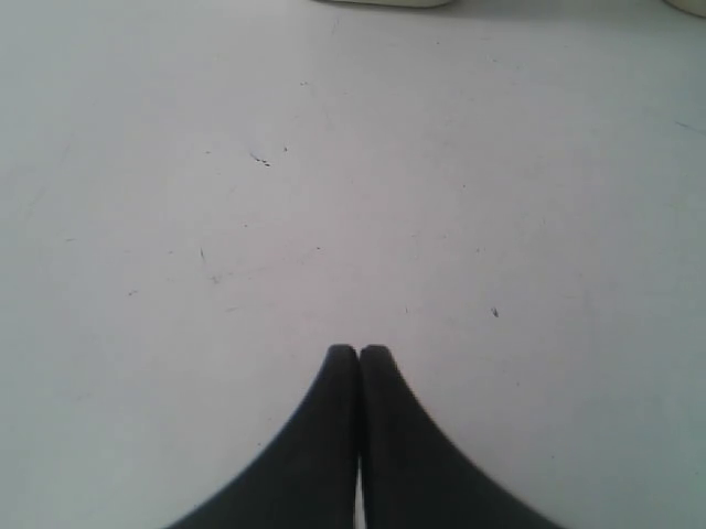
<question>How much distance separates the camera from the spot at (536,308)? Roughly is fine.</question>
<answer>250 millimetres.</answer>
<question>Say the depth of the spot at (330,189). Roughly is fine.</question>
<answer>I'd estimate 291 millimetres.</answer>
<question>I want to know how far the spot at (629,385) is from the camera. Roughly is fine.</question>
<answer>The spot at (629,385) sits about 229 millimetres away.</answer>
